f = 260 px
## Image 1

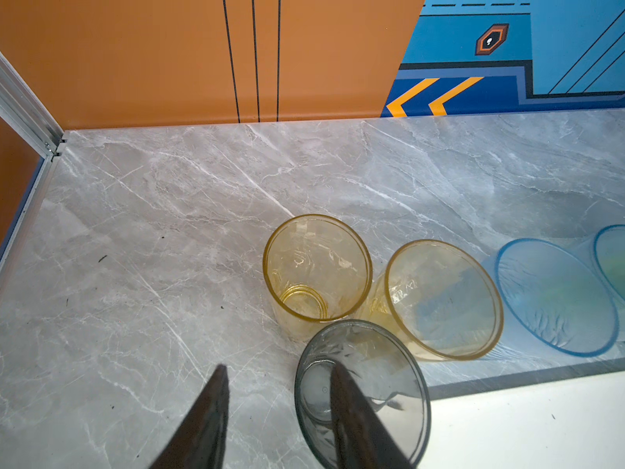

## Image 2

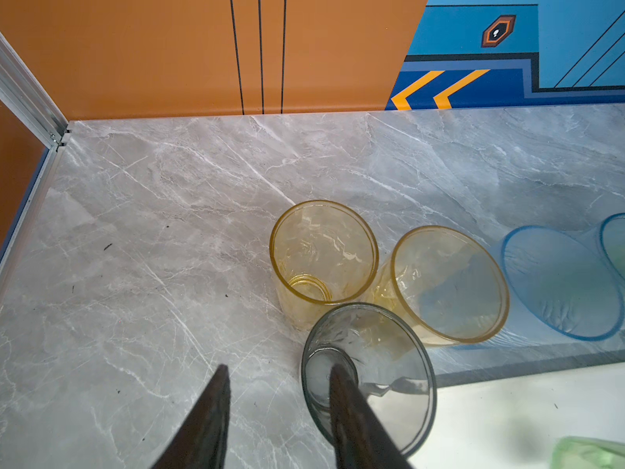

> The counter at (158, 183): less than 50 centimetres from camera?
Yes.
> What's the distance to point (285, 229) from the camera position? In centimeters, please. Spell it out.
Twenty-one centimetres.
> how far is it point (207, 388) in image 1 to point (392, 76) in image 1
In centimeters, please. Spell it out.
Fifty-two centimetres.
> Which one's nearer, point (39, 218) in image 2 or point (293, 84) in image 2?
Point (39, 218) in image 2.
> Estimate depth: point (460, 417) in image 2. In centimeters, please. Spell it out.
Twenty-nine centimetres.
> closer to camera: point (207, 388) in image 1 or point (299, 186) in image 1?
Point (207, 388) in image 1.
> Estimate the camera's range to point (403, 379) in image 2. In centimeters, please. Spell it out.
Twenty centimetres.
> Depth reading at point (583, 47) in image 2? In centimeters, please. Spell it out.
Fifty-one centimetres.
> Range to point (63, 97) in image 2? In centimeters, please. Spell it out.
Thirty-nine centimetres.
